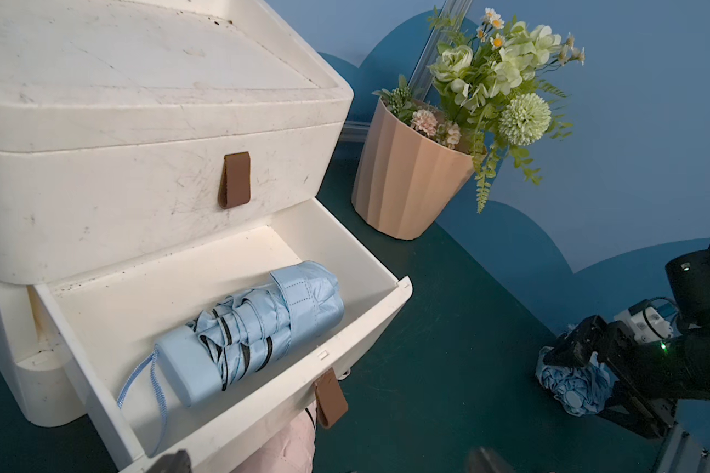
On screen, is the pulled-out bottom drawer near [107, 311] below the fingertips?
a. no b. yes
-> a
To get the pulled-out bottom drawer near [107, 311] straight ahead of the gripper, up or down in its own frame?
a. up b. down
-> b
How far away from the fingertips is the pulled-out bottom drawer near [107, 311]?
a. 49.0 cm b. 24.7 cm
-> b
